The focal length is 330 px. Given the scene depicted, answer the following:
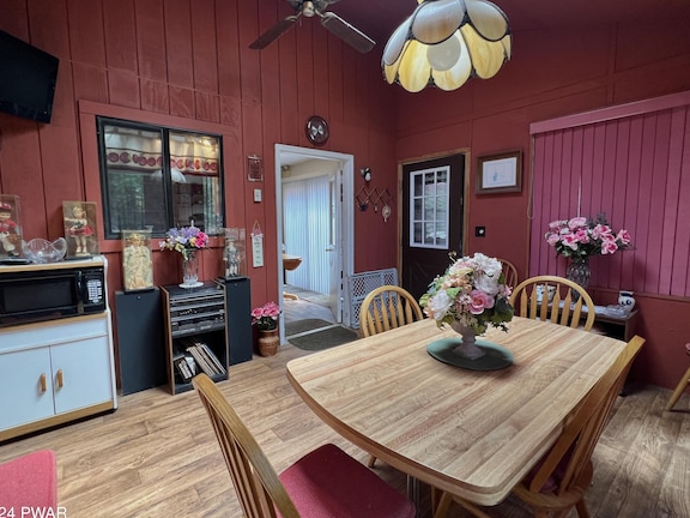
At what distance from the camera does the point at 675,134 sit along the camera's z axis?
7.68 ft

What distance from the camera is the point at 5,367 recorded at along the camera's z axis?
6.38 feet

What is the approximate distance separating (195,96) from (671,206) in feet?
12.7

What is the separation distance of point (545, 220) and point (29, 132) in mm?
4106

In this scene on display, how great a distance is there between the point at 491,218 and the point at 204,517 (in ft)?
10.8

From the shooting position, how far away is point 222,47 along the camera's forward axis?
295 centimetres

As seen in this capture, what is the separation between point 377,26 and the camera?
364 centimetres

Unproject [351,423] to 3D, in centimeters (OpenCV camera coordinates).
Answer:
(2, 48, 98)

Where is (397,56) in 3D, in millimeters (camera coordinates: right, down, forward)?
(210, -813, 1312)

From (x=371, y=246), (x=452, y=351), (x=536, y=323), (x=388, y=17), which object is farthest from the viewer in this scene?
(x=371, y=246)

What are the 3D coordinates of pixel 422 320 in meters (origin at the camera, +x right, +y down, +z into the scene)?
(0.46, 0.36, 1.96)

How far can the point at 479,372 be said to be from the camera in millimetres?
1295

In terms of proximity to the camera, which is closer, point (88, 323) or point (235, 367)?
point (88, 323)

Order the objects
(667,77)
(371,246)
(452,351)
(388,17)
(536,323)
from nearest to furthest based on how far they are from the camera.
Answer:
(452,351) < (536,323) < (667,77) < (388,17) < (371,246)

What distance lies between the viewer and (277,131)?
3.36 m

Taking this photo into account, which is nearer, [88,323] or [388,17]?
[88,323]

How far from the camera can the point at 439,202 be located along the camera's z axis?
3.90 metres

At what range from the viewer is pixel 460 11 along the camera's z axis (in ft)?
3.57

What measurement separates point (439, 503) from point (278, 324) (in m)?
2.33

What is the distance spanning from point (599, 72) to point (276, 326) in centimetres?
359

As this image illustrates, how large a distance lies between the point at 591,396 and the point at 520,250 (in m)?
2.60

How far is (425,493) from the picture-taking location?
66.5 inches

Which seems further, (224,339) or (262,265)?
(262,265)
